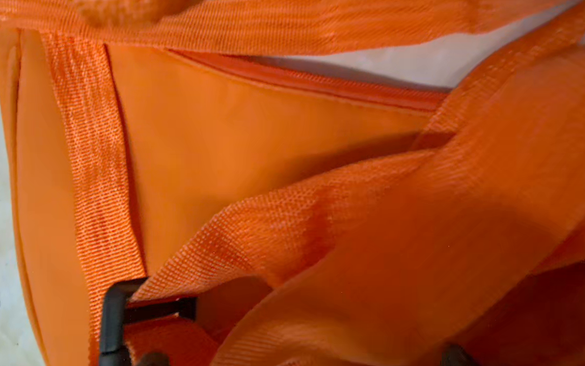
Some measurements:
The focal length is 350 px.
Query: Estimate the camera's range to the spot at x=515, y=50.
Result: 0.106 m.
Query: Find the distance between the spot at x=295, y=83 and the camera.
Result: 0.136 m.
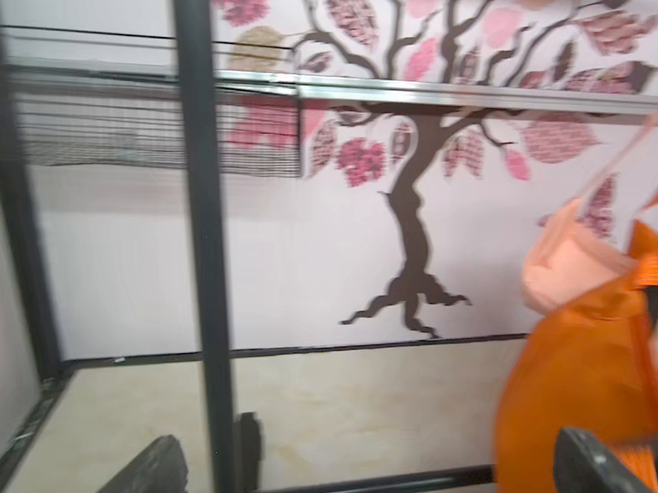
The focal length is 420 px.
Query: Estimate the camera's range to the spot at x=260, y=379.
Result: 0.677 m.
Query: Find the distance between the spot at x=389, y=294 and the camera.
Result: 0.772 m.
